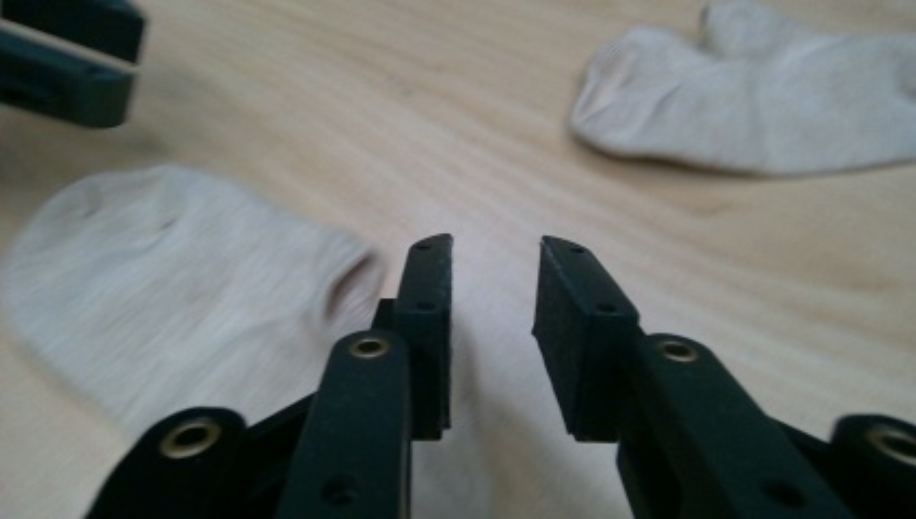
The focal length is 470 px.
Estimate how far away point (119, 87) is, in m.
0.149
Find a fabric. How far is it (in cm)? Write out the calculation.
Location: (182, 295)
Opposite edges: (97, 401), (258, 198)
Span in the image = sqrt((258 - 97)**2 + (401 - 198)**2) = 259 px
Physical span ~ 8.0 cm
Distance = focal length * physical span / span in the image = 470 * 8.0 / 259 = 14.5 cm
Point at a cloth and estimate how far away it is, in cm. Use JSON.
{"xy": [780, 100], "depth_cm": 18.0}
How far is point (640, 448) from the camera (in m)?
0.069
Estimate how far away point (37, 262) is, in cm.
16.2
